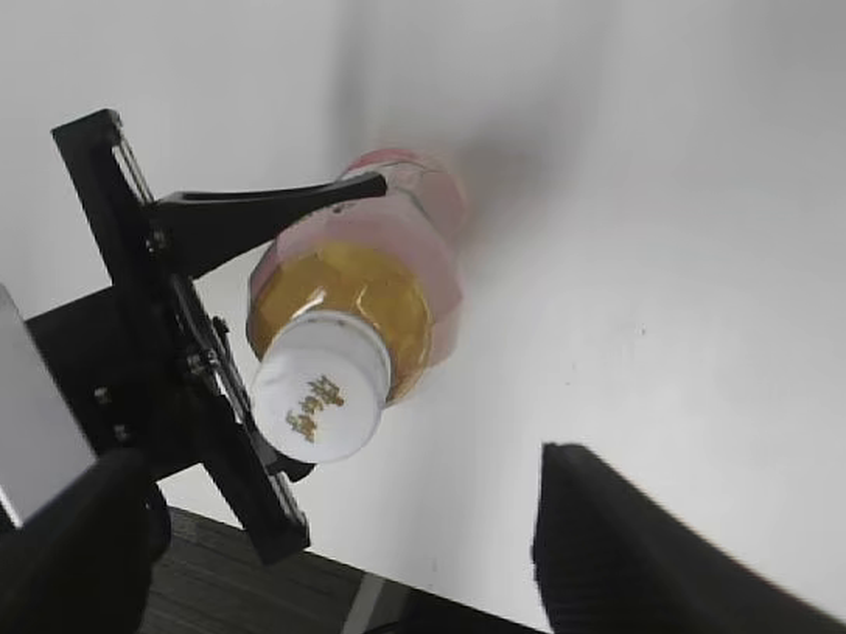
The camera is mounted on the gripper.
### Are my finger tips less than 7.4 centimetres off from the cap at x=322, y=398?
yes

